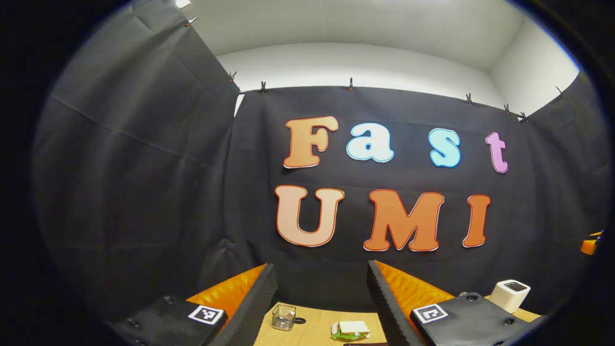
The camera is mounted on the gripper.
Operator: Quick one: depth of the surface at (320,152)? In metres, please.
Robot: The depth is 0.958 metres.
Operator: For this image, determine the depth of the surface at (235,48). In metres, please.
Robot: 2.375 metres.
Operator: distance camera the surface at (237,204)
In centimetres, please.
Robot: 94.7 centimetres from the camera.
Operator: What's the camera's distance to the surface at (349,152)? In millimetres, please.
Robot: I'd say 921 millimetres.
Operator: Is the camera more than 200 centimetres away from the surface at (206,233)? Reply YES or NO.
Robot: NO
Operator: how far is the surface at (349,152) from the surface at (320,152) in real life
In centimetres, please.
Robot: Around 14.4 centimetres.
